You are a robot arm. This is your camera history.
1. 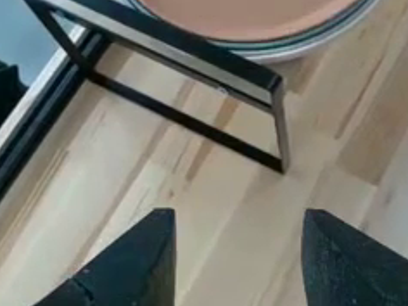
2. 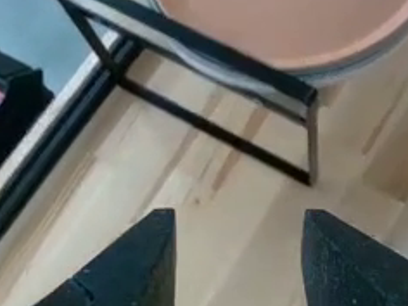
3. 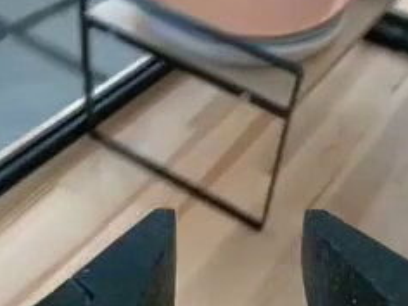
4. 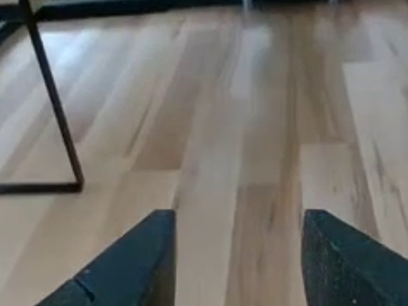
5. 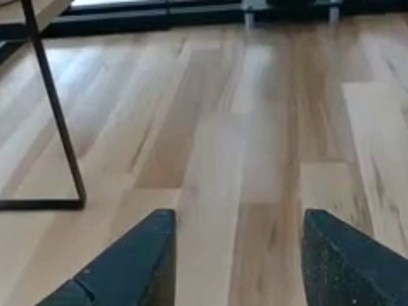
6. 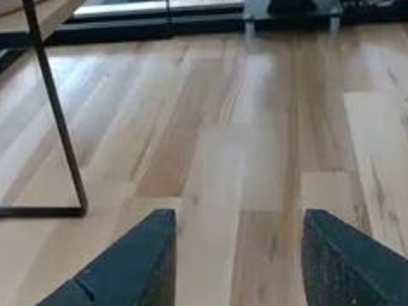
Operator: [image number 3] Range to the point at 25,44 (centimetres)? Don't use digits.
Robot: two hundred sixteen centimetres
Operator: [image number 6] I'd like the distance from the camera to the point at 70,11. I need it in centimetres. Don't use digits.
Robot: forty-one centimetres
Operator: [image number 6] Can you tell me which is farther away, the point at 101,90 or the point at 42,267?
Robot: the point at 101,90
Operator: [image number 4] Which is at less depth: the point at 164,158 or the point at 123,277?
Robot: the point at 123,277
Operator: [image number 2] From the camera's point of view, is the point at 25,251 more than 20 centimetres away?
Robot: yes
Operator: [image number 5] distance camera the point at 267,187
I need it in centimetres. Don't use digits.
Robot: forty-one centimetres
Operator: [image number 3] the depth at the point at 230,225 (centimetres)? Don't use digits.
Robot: fifty-one centimetres
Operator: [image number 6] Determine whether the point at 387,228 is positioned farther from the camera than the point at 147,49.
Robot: no
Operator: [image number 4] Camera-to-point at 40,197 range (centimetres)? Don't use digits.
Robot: forty-one centimetres
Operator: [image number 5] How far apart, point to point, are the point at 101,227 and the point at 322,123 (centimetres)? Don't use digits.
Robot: twenty-one centimetres
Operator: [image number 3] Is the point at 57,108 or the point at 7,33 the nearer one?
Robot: the point at 57,108
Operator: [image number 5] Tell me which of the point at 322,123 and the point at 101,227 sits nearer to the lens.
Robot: the point at 101,227
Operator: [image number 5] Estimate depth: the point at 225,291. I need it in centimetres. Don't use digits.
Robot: thirty-three centimetres
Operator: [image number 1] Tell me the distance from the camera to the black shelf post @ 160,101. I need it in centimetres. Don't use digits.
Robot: fifty-one centimetres
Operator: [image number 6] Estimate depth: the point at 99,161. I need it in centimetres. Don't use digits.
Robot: forty-nine centimetres
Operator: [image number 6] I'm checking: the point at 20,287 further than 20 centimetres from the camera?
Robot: yes
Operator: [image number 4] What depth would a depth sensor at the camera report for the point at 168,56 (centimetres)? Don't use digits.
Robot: sixty-one centimetres
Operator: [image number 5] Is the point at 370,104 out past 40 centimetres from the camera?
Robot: yes
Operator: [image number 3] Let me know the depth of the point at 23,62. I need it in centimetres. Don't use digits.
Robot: two hundred eight centimetres
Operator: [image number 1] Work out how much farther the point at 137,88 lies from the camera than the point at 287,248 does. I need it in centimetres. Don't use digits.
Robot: seven centimetres
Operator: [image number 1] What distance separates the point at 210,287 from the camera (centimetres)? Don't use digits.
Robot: forty-four centimetres
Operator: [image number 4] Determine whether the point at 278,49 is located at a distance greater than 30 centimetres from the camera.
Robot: yes
